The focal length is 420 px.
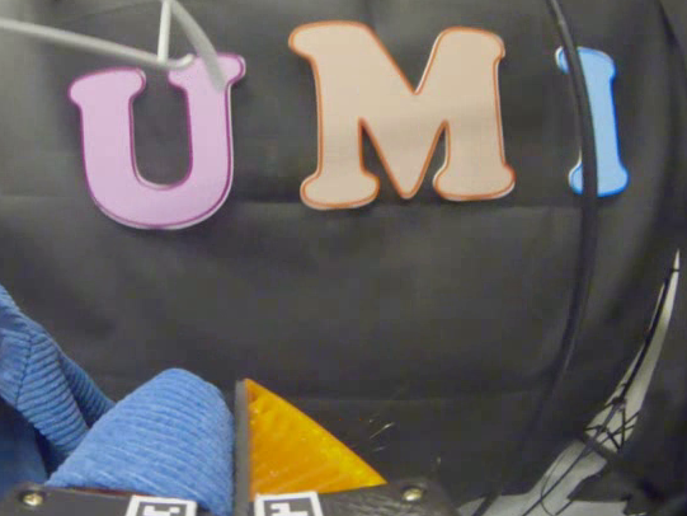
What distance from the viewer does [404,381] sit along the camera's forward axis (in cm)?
64.2

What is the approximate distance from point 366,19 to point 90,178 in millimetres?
515

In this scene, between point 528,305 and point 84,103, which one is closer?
point 84,103

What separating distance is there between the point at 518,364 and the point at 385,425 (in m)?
0.259

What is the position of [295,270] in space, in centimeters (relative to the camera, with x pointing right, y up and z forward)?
(-6.9, -2.0, 58.9)

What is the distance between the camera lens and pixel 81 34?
469 mm

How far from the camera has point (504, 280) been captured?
631mm

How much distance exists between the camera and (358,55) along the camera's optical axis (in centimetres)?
51.9

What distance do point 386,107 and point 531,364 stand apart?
0.548 m

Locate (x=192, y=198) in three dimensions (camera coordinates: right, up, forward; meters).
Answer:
(-0.214, 0.095, 0.546)

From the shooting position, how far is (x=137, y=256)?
0.549m

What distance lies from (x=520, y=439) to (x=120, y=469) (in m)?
0.858

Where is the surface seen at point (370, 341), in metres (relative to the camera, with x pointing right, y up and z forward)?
(0.046, -0.145, 0.622)

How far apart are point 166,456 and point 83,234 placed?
57.8cm

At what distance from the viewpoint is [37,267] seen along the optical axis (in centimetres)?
52.1

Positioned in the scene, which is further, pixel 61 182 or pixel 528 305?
pixel 528 305

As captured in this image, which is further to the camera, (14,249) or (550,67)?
(550,67)

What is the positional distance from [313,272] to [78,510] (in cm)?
54.1

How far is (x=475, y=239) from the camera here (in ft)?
2.023

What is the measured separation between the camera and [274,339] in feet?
1.977

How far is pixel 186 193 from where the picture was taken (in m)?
0.543
